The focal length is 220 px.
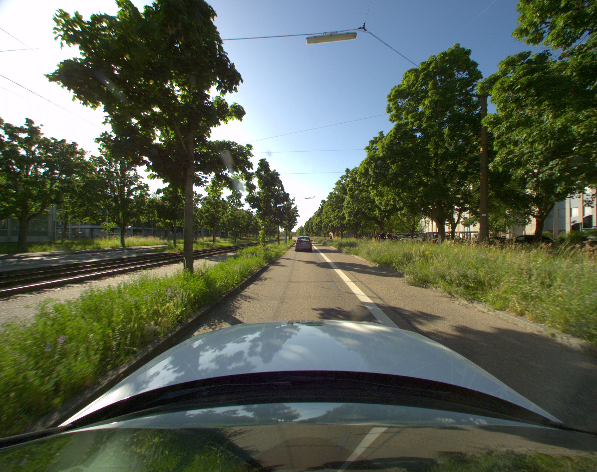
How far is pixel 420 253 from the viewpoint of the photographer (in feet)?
29.9

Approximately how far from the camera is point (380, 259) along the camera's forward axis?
36.9 ft

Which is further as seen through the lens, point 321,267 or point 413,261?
point 321,267

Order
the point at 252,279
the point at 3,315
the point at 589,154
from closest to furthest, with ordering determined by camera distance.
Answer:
1. the point at 3,315
2. the point at 252,279
3. the point at 589,154

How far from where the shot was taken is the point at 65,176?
24565mm

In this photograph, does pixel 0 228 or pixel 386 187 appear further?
pixel 0 228

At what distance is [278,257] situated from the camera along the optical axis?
15.8 m

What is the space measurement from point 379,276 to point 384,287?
6.37 feet

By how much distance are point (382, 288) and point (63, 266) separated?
1524 cm

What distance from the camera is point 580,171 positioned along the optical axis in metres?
8.10

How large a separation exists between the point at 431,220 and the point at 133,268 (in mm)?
21097

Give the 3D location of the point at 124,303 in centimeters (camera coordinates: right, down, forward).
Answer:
(-269, 102, 338)

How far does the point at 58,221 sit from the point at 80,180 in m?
20.7

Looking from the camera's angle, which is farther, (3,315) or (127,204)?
(127,204)

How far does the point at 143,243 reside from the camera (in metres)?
36.6

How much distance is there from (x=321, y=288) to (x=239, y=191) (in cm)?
521

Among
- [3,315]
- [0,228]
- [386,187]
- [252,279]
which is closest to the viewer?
[3,315]

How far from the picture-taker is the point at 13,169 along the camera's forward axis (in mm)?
20509

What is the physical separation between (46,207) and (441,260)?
34.9 meters

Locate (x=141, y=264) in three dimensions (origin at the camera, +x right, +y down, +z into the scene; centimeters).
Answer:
(-986, 181, 1364)

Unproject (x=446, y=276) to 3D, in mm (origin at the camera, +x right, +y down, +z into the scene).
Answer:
(3605, 1042, 5589)

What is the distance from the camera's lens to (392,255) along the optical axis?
10.7 meters

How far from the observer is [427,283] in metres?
6.00
